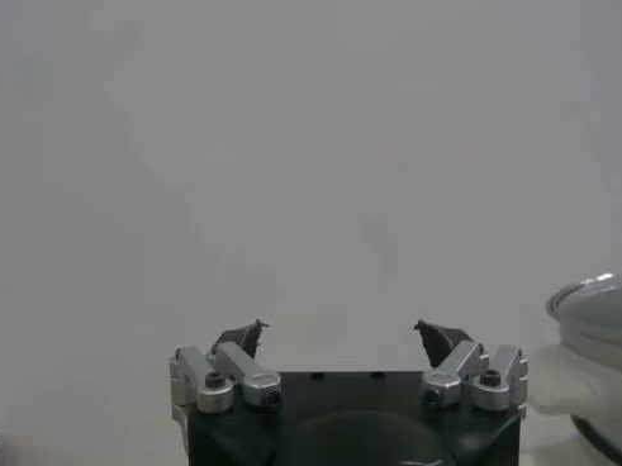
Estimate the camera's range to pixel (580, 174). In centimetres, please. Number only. 48.0
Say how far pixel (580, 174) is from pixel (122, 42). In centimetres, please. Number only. 53.4
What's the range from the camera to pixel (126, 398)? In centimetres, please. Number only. 45.8
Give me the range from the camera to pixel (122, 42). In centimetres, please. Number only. 44.9
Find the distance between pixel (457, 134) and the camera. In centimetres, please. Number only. 45.9
